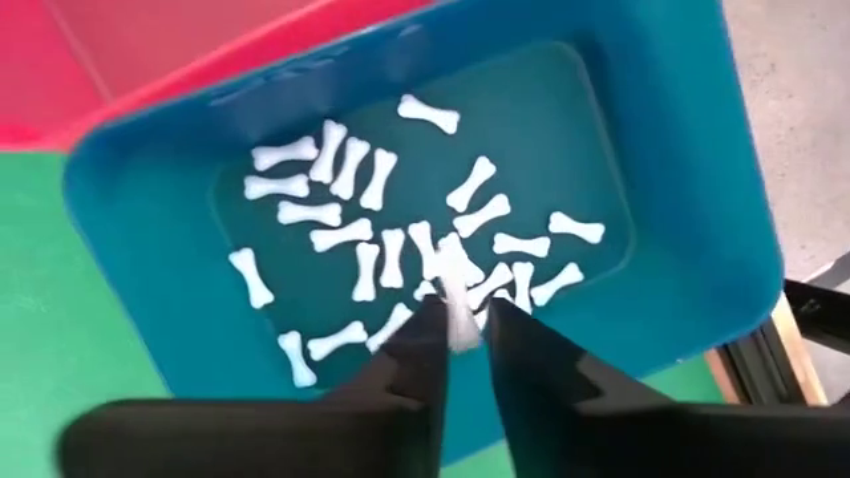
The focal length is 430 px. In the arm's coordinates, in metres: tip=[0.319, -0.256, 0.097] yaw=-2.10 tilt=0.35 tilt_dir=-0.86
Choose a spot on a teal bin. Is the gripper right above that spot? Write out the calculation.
Teal bin: at (689, 252)
Where the gripper would land: (432, 279)
Gap right in the image ≈ 0.093 m
Gap up in the image ≈ 0.013 m
Image right, in the arm's axes = (cos(yaw), sin(yaw)) = (cos(-2.10), sin(-2.10)) = (-0.505, -0.863)
Image up, in the arm's axes = (-sin(yaw), cos(yaw)) = (0.863, -0.505)
Move = gap right · image right + gap up · image up = 0.093 · (-0.505, -0.863) + 0.013 · (0.863, -0.505) = (-0.036, -0.087) m
Target = tip + move = (0.319, -0.256) + (-0.036, -0.087) = (0.283, -0.343) m
Length of the move = √((-0.036)² + (-0.087)²) = 0.094 m
Lined up (within 0.02 m)? 0.094 ≥ 0.02, so no
